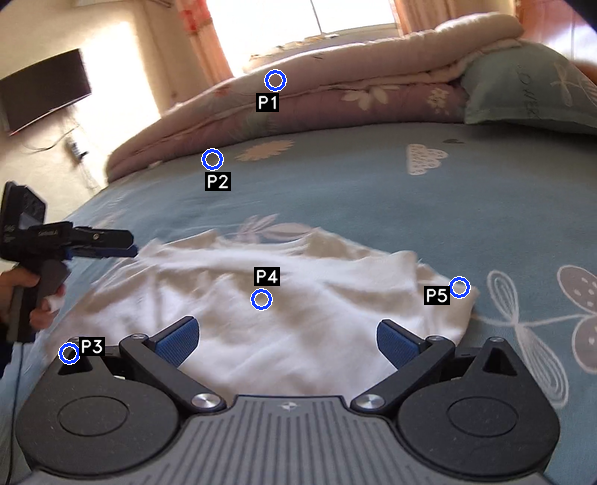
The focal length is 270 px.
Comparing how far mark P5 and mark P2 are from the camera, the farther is mark P2.
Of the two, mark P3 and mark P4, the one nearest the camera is mark P3.
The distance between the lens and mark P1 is 670 mm.
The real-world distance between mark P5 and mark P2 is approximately 737 mm.
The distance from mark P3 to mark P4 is 173 mm.
